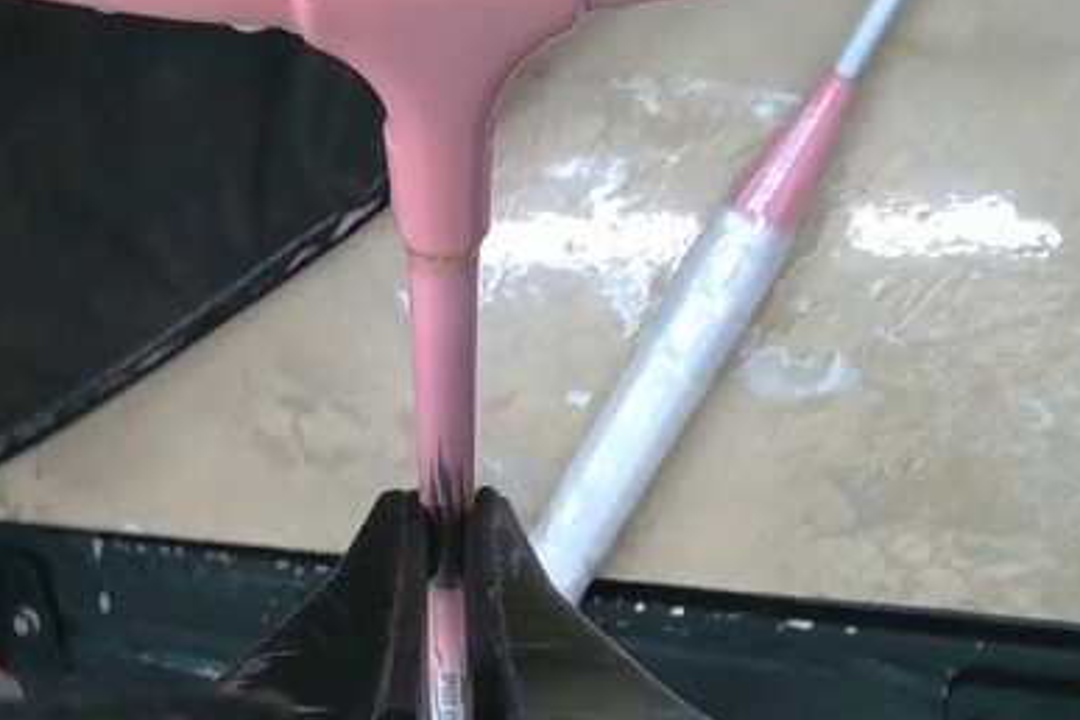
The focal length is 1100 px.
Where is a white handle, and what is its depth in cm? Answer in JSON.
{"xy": [676, 383], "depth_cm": 33.8}
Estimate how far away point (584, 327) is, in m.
0.367
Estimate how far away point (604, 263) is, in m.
0.355
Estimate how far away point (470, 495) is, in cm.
13.3
